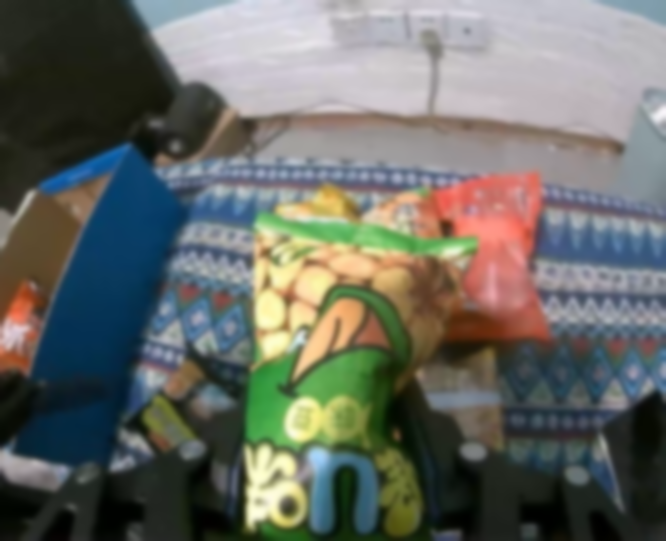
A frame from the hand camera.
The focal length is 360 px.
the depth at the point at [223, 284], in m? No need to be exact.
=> 0.33 meters
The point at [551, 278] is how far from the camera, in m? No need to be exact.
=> 0.27 meters
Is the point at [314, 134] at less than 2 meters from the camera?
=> Yes
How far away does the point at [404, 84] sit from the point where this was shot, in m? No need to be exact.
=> 0.79 meters
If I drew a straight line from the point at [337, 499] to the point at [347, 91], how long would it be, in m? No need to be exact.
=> 0.94 meters
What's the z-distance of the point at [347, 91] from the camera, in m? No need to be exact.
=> 0.85 meters
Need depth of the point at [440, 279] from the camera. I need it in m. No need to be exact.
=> 0.10 meters
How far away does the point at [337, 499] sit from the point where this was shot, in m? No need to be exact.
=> 0.06 meters
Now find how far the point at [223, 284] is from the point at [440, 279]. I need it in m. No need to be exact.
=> 0.26 meters
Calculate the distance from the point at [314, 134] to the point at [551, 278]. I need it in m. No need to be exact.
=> 0.83 meters
